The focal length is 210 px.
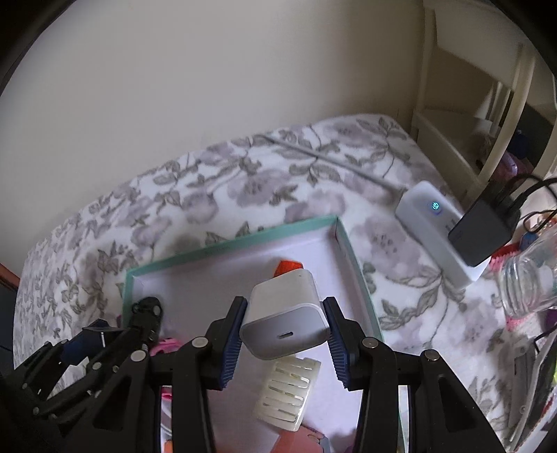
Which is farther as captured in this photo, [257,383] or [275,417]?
[257,383]

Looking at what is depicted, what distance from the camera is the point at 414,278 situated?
172 mm

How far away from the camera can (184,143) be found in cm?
31.5

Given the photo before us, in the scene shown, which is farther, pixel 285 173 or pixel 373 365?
pixel 285 173

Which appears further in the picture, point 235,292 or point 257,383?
point 235,292

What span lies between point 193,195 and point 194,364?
246 millimetres

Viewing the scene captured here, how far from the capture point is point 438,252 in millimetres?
167

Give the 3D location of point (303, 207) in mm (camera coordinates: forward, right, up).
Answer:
(227, 22, 41)

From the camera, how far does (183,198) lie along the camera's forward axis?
0.875ft

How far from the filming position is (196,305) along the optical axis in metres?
0.190

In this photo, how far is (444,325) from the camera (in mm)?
145

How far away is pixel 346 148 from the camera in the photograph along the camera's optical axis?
266mm

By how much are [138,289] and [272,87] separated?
339mm

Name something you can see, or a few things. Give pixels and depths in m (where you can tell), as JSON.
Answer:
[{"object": "shallow teal-rimmed box", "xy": [230, 242], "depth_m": 0.189}, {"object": "white charger", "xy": [284, 314], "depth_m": 0.092}, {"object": "clear bottle", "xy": [527, 284]}, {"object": "bed", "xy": [244, 181], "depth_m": 0.260}, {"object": "orange-capped glue bottle", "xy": [288, 266]}, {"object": "white power strip", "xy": [423, 223], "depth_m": 0.173}]

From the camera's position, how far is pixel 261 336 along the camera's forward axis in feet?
0.312

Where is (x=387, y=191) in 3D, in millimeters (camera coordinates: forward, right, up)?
(221, 122, 62)

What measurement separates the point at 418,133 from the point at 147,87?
19.47 inches
